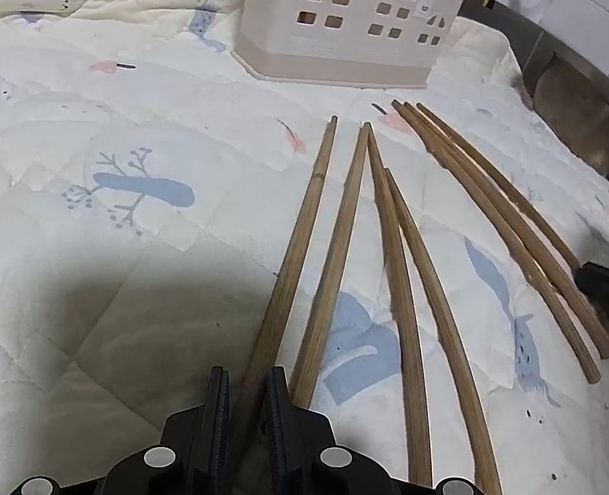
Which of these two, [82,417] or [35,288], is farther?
[35,288]

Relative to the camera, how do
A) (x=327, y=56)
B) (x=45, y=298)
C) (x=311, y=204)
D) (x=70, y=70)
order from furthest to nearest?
1. (x=327, y=56)
2. (x=70, y=70)
3. (x=311, y=204)
4. (x=45, y=298)

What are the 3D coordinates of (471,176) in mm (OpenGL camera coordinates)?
(117, 50, -259)

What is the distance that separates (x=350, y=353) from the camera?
0.144 meters

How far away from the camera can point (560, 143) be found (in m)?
0.428

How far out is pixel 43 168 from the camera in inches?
6.25

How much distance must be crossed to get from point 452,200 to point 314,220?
10.2 cm

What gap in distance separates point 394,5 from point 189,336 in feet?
0.920

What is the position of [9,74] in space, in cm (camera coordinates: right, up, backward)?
(-19.3, 12.5, -19.7)

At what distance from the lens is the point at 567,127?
0.417 m

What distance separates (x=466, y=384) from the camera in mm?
148

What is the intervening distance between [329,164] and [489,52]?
458 millimetres

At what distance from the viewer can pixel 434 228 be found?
0.691 ft

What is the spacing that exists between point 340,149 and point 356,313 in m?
0.116

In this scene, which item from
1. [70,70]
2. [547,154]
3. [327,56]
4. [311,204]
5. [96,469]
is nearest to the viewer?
[96,469]

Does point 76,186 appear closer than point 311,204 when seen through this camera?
Yes

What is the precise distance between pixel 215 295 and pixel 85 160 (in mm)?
98

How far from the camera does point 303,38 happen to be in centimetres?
25.9

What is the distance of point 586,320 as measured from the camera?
0.201 metres

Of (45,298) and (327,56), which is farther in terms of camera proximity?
(327,56)

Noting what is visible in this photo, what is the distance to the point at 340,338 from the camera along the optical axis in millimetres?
147

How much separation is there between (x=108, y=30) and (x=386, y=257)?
27.5 centimetres

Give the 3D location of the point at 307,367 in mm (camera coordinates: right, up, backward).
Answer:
(2, -41, -134)
